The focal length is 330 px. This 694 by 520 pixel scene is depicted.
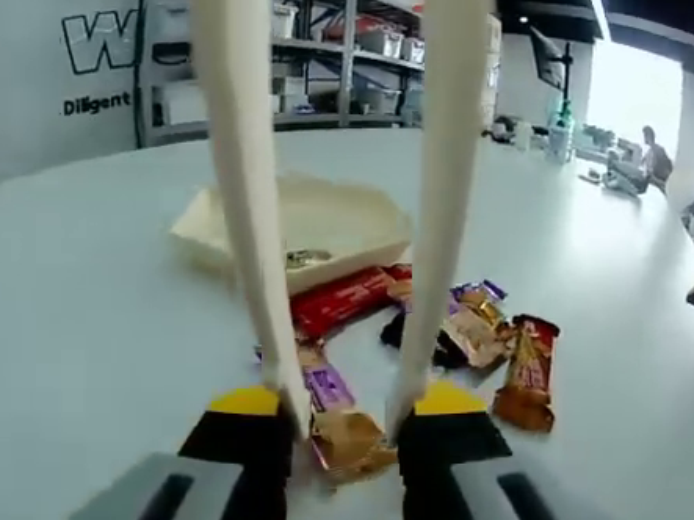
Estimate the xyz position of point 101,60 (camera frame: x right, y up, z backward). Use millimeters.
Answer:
(-1710, 1347, -1490)

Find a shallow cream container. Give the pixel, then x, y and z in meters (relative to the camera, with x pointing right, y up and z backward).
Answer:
(353,220), at (0.006, 0.041, -0.340)

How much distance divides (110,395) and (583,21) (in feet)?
18.808

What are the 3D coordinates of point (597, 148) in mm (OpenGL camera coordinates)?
(2767, 1174, -2706)

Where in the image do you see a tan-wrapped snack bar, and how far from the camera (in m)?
[350,445], 0.115 m

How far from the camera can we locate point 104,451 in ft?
0.337

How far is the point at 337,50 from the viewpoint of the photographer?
204.4 cm

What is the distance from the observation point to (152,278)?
0.229 meters

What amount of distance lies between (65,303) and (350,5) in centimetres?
253.6

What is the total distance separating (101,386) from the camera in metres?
0.135

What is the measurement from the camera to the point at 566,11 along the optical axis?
9.436 ft

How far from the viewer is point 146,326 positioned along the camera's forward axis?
7.22 inches

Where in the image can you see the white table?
[39, 332]

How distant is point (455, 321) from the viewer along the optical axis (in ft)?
0.614

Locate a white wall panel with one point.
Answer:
[39, 35]

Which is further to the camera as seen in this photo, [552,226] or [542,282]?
[552,226]

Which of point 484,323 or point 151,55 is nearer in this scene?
point 484,323

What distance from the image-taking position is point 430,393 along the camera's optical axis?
0.302 ft

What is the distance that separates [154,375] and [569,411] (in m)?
0.231

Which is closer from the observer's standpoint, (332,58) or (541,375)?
(541,375)

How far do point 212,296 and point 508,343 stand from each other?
19.6 centimetres
